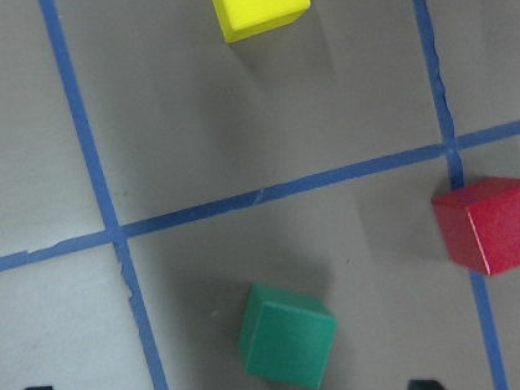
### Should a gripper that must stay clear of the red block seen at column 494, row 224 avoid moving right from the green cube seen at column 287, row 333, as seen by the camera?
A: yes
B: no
A

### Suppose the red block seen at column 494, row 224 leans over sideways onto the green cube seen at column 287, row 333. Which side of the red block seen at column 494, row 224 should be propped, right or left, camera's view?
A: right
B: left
B

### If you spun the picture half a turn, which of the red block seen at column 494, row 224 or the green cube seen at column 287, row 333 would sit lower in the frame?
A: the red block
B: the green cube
A

